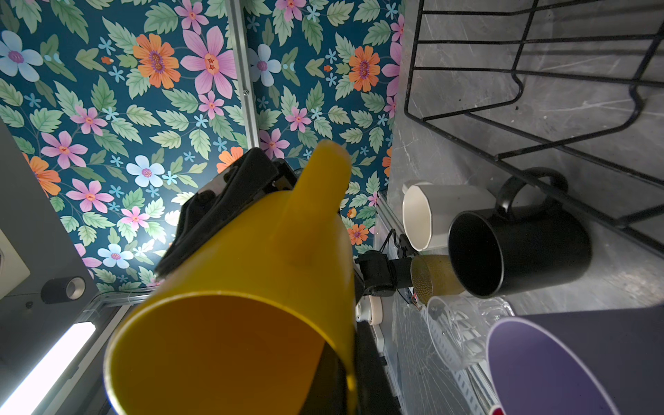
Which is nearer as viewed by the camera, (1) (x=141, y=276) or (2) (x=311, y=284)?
(2) (x=311, y=284)

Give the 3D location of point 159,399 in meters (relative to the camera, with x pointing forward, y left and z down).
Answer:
(0.082, 0.066, 0.066)

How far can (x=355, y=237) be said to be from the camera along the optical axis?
0.882 metres

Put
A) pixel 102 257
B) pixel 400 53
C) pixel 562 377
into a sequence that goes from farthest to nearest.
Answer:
pixel 102 257 → pixel 400 53 → pixel 562 377

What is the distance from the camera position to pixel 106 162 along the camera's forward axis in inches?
24.28

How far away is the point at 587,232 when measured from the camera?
0.718 ft

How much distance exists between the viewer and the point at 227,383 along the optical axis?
3.92 inches

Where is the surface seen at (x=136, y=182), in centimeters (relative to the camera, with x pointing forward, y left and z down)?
(65.3, 59.3, -4.7)

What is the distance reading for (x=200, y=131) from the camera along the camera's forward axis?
2.060 ft

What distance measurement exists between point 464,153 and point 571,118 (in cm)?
15.7

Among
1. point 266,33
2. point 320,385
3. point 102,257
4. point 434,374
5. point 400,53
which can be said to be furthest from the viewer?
point 102,257

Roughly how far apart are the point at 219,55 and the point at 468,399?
0.850 metres

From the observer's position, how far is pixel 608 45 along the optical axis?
0.192 metres

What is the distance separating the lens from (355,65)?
0.636 metres

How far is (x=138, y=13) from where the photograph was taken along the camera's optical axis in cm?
50.7

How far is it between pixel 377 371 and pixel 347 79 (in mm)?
684

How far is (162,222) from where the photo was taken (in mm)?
713

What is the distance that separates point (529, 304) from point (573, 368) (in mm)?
109

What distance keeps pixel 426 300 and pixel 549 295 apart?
167 millimetres

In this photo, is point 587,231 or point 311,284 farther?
point 587,231

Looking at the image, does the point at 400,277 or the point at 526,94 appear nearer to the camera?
the point at 526,94

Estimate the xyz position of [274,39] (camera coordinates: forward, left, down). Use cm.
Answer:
(57.6, 18.0, -37.3)

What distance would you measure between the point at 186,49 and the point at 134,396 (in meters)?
0.691
